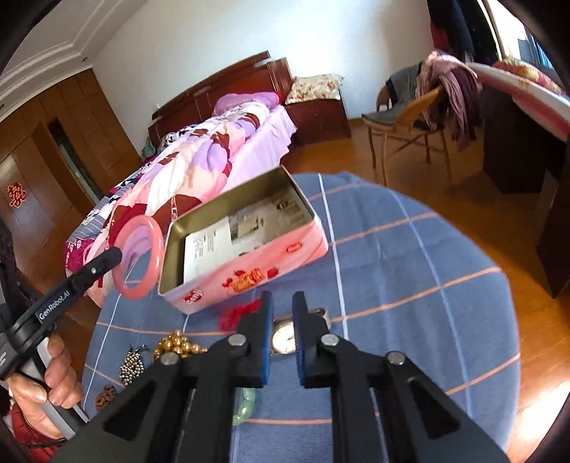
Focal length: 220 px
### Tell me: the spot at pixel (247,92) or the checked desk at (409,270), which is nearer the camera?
The checked desk at (409,270)

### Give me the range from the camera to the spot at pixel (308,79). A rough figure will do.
164 cm

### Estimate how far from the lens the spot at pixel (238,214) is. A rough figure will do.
34 cm

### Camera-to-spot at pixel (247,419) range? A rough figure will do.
14 cm

